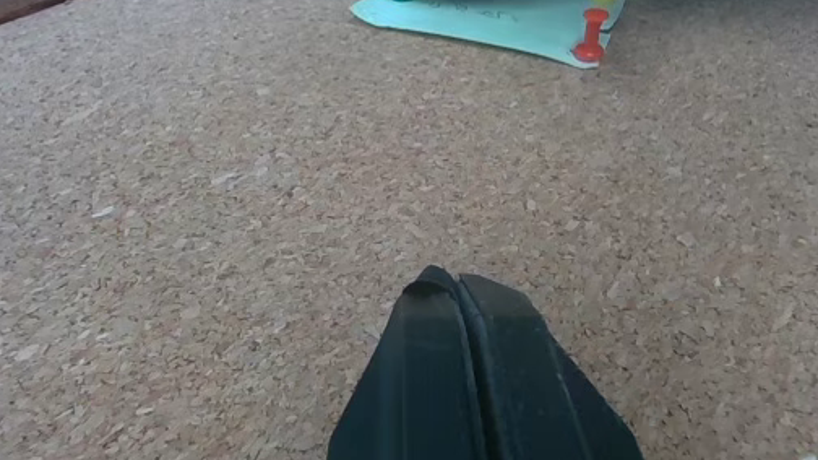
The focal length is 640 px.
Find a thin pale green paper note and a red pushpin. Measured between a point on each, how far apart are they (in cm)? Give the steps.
Thin pale green paper note: pixel (534, 17), depth ~ 19.5 cm
Red pushpin: pixel (588, 52), depth ~ 17.8 cm
Offset in the image plane ~ 2.0 cm
Depth offset = 19.5 - 17.8 = 1.7 cm
Straight-line distance = sqrt(offset in the image plane**2 + depth offset**2) = sqrt(2.0**2 + 1.7**2) = 2.6 cm
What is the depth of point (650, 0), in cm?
20.3
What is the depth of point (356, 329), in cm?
11.2
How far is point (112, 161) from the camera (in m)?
0.147
